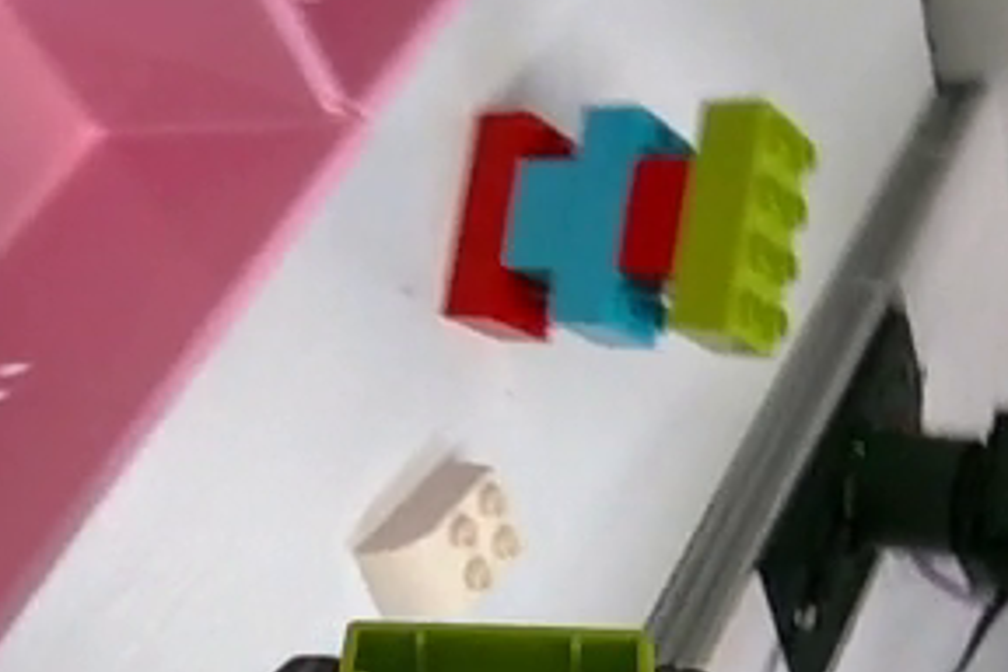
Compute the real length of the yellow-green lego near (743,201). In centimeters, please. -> 6.6
